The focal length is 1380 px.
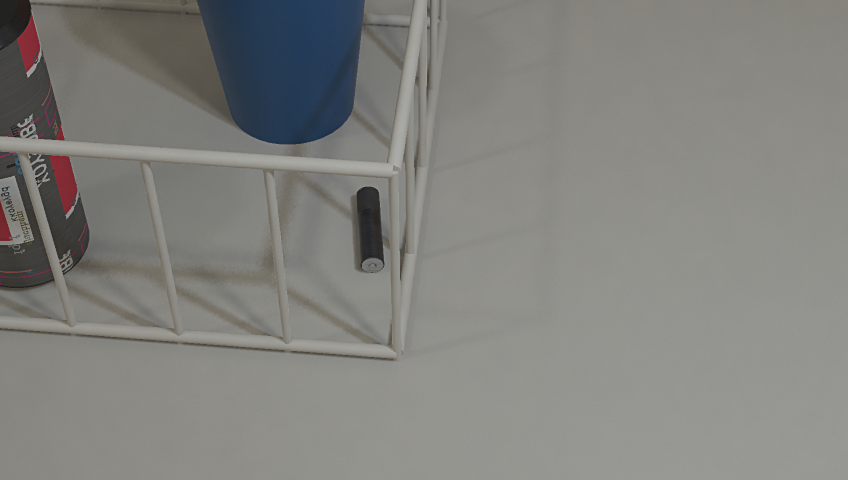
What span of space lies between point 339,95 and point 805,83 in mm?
235

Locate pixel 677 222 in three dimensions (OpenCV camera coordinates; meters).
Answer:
(0.115, -0.008, 0.628)

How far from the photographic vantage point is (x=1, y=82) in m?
0.52

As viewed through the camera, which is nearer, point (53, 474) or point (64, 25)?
point (53, 474)

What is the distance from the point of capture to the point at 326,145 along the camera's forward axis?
2.171 feet

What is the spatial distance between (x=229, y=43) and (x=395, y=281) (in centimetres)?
15.1

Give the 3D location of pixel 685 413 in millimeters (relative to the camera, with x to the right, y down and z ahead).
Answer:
(105, 70, 556)

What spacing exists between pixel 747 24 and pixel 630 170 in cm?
13.1

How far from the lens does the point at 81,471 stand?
1.762 ft

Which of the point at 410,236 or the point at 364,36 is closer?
the point at 410,236

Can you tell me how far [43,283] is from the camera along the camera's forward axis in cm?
59.7

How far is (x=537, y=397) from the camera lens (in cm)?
56.1

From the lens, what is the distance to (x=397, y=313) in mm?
551

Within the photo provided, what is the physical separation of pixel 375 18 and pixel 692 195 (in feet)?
0.64

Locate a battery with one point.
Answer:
(370, 229)

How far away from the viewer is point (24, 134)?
0.54 meters

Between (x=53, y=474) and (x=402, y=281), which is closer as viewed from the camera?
(x=53, y=474)

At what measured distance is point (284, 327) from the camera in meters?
0.56
